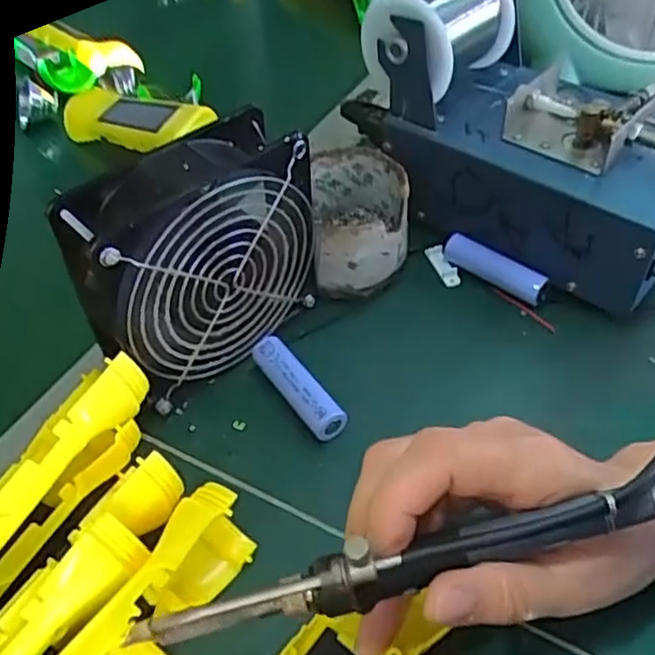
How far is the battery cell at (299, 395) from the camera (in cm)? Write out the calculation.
Edges: (258, 342), (339, 434)
Physical span ~ 6.4 cm
Span in the image = sqrt((339 - 258)**2 + (434 - 342)**2) = 123 px
Focal length ~ 680 px
Distance = focal length * physical span / span in the image = 680 * 6.4 / 123 = 35.4 cm
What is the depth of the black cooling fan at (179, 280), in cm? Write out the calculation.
Edges: (64, 263), (310, 150)
Physical span ~ 13.7 cm
Span in the image = sqrt((310 - 64)**2 + (263 - 150)**2) = 271 px
Distance = focal length * physical span / span in the image = 680 * 13.7 / 271 = 34.4 cm
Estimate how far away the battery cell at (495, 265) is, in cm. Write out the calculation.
Edges: (445, 244), (542, 293)
Physical span ~ 6.5 cm
Span in the image = sqrt((542 - 445)**2 + (293 - 244)**2) = 109 px
Distance = focal length * physical span / span in the image = 680 * 6.5 / 109 = 40.6 cm
